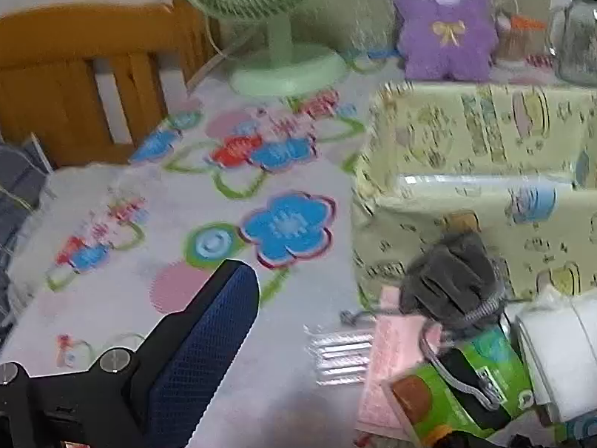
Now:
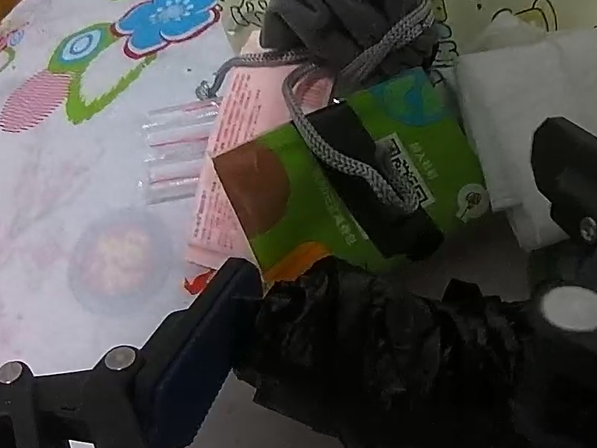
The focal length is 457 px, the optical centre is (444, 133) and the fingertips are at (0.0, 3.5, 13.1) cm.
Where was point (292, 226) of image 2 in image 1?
[434, 417]
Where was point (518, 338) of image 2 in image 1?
out of view
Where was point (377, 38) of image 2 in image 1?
[474, 309]
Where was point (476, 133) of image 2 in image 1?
[529, 364]
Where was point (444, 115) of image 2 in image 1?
[512, 353]
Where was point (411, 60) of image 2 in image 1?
[491, 318]
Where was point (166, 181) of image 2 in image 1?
[334, 380]
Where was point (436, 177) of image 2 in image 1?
[508, 388]
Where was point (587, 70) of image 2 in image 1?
[591, 326]
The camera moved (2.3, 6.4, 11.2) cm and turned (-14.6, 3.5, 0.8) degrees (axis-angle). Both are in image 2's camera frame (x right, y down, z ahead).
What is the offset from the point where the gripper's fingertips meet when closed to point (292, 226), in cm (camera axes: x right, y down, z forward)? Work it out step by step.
In image 1: (434, 417)
Lens distortion: large, but it mostly cancels out here
With the camera's turn undone = (434, 417) rotated by (14.6, -3.5, -0.8) degrees = (411, 276)
Disparity in x = 411 - 292 = 119 px
Pixels from centre = 411 - 444 = -33 px
Depth = (focal length × move right - pixels from centre × move ahead) / disparity = (457 × 2.3 - (-33) × 11.2) / 119 = (1051.1 - (-369.6)) / 119 = 1420.7 / 119 = 11.9 cm
Right of the camera ≈ -4.2 cm
Down from the camera ≈ 2.6 cm
Offset = (right, down, depth) - fingertips = (-4.2, 2.6, 11.9) - (0.0, 3.5, 13.1) = (-4.2, -0.9, -1.2) cm
Between the fingers? maybe
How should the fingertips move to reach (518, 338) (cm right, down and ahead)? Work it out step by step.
In image 1: out of view, so can't triangulate
Depth by eye ≈ 8.5 cm
Right of the camera ≈ 1.5 cm
Down from the camera ≈ 4.1 cm
Offset = (right, down, depth) - fingertips = (1.5, 4.1, 8.5) - (0.0, 3.5, 13.1) = (1.5, 0.6, -4.6) cm
Between the fingers? maybe
